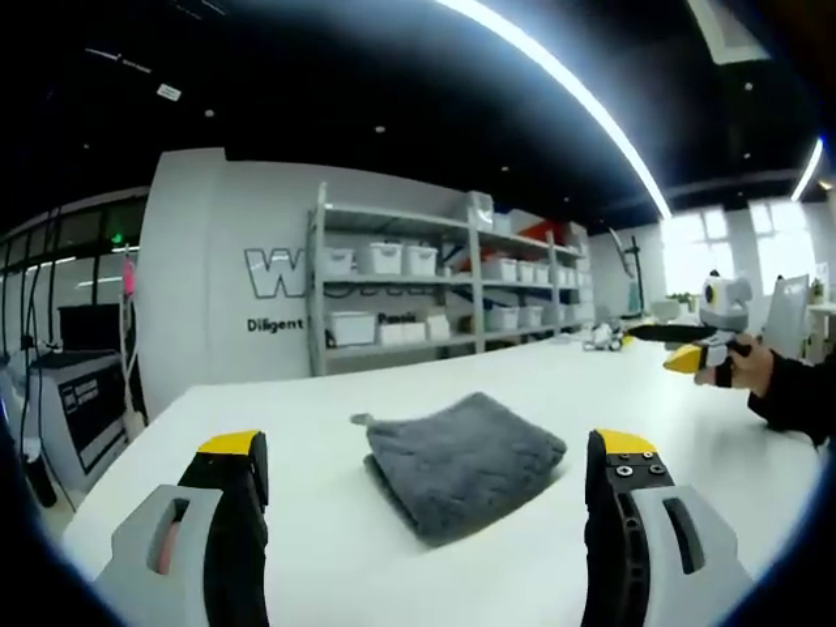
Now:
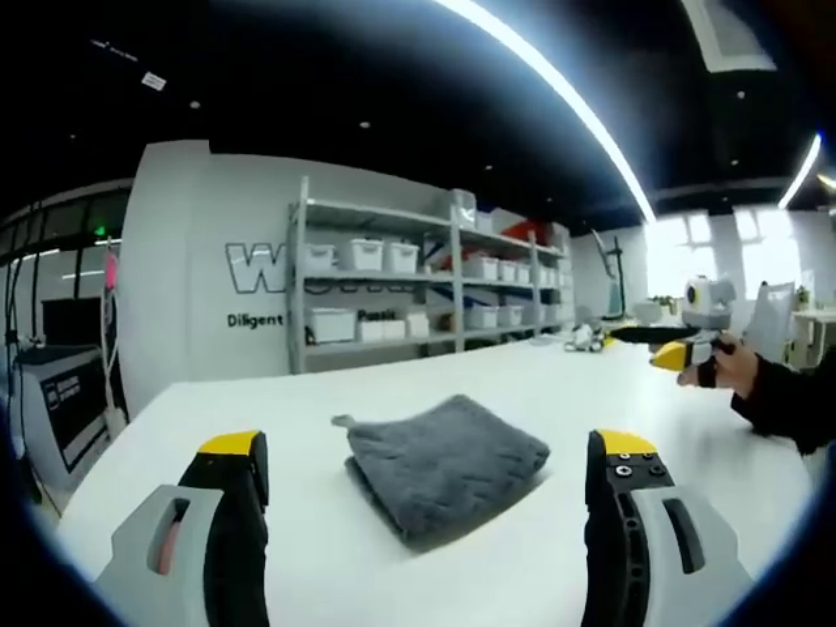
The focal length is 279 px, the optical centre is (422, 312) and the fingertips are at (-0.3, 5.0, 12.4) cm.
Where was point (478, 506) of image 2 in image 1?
[494, 500]
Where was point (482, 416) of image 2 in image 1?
[500, 413]
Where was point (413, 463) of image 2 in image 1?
[430, 459]
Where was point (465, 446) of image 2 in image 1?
[482, 442]
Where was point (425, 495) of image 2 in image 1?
[441, 490]
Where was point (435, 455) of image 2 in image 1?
[452, 451]
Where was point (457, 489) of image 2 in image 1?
[473, 483]
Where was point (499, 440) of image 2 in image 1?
[516, 437]
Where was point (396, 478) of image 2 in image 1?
[413, 474]
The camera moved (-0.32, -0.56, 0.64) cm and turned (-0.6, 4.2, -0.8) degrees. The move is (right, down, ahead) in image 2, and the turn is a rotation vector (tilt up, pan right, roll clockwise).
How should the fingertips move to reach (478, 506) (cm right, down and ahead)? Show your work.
Same point in image 1: (494, 500)
Lens distortion: too large to triangulate
Estimated depth ≈ 19.8 cm
Right of the camera ≈ 4.9 cm
Down from the camera ≈ 17.0 cm
Offset = (right, down, depth) - fingertips = (4.9, 17.0, 19.8) - (-0.3, 5.0, 12.4) = (5.2, 12.0, 7.4) cm
If I closed now, would that point be between the fingertips? no
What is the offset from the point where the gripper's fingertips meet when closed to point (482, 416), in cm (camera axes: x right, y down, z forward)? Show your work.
Same point in image 1: (500, 413)
Lens distortion: small
Corrected for the turn = (500, 413) rotated by (0.6, -4.2, 0.8) degrees = (477, 409)
Disparity in y = 409 - 416 = -7 px, too small to triangulate
Estimated depth ≈ 32.9 cm
Right of the camera ≈ 7.5 cm
Down from the camera ≈ 13.0 cm
Offset = (right, down, depth) - fingertips = (7.5, 13.0, 32.9) - (-0.3, 5.0, 12.4) = (7.8, 8.0, 20.5) cm
If I closed now, would that point be between the fingertips? no
